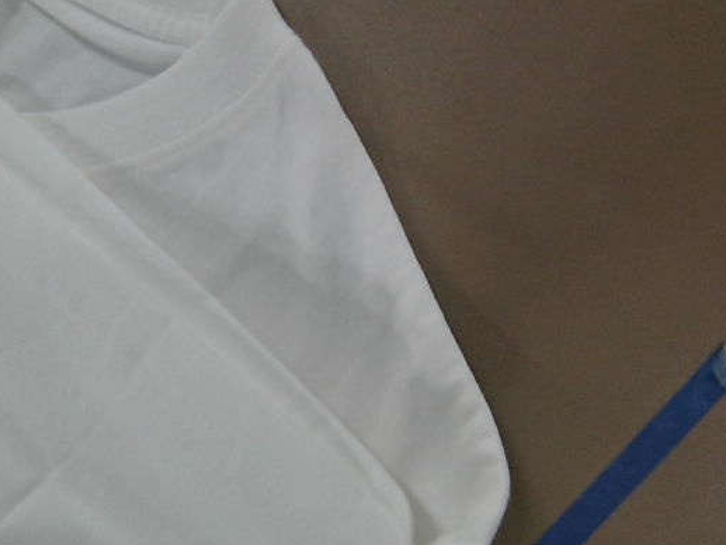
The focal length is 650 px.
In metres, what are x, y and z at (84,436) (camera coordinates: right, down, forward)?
(-0.086, 0.050, 0.200)

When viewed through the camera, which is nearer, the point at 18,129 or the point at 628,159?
the point at 628,159

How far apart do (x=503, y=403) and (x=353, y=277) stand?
0.191 ft

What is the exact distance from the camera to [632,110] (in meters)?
0.19

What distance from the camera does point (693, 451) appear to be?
185mm

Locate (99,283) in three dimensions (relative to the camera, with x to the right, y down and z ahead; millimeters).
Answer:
(-82, 3, 203)

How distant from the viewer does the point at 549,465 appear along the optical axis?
0.19m

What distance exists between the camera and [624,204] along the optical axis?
0.616 ft

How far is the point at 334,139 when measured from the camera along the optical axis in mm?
197

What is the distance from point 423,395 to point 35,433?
12.3 cm

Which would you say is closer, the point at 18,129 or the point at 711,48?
the point at 711,48

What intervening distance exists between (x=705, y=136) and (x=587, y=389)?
8.0 centimetres

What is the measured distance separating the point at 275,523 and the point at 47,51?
0.533ft

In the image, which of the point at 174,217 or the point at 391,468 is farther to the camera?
the point at 174,217

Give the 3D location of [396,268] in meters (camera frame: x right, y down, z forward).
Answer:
(0.010, -0.001, 0.192)

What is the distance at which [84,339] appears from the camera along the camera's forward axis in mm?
203

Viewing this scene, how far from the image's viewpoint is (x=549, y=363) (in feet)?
0.62

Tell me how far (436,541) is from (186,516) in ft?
0.25

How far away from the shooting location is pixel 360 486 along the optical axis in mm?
175

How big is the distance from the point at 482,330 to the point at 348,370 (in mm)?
41

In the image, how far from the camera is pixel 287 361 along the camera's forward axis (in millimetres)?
196
